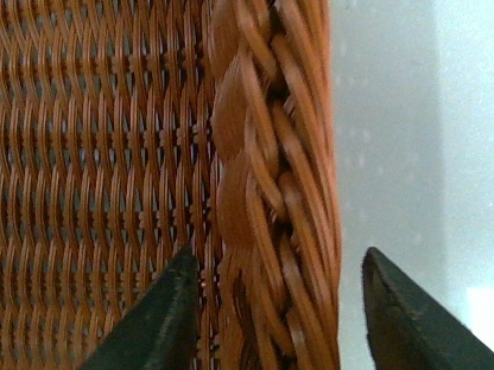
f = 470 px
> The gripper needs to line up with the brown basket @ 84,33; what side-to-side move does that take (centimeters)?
5.6 cm to the left.
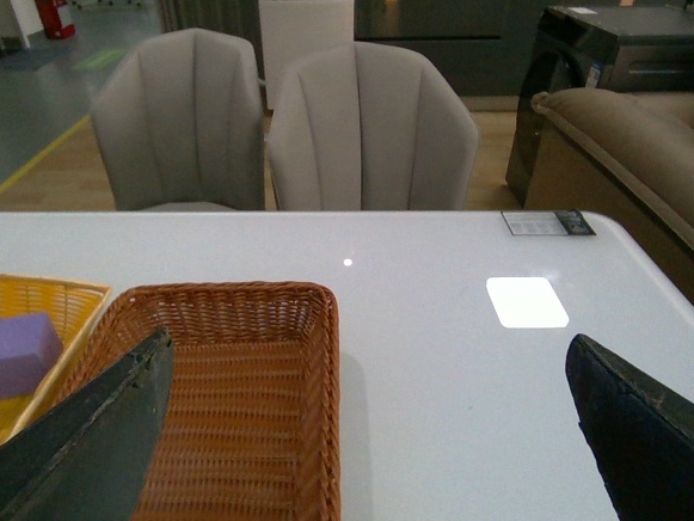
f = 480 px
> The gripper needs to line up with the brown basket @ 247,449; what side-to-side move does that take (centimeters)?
8.4 cm to the left.
